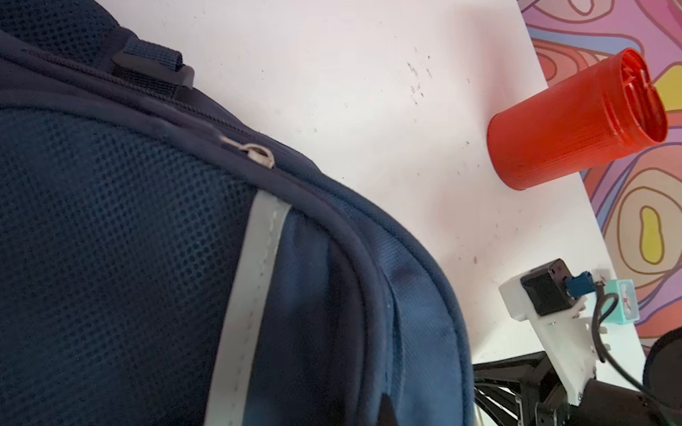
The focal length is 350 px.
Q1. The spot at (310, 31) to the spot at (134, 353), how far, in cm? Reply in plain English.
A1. roughly 34.2 centimeters

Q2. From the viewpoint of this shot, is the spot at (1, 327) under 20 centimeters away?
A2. Yep.

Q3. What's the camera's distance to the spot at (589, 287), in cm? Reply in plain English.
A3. Depth: 25.0 centimeters.

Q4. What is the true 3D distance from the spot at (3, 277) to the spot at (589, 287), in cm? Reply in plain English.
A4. roughly 31.1 centimeters

